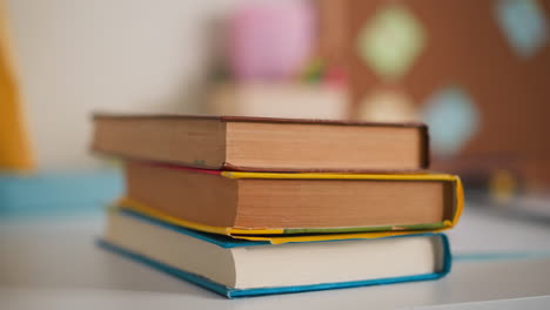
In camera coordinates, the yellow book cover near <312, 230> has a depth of 615 millimetres.
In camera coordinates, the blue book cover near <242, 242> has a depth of 602 millimetres.
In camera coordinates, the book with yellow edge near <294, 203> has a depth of 612 millimetres.
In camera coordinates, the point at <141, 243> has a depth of 729 millimetres.
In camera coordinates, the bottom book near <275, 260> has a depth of 612 millimetres.
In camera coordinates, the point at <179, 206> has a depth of 674 millimetres.
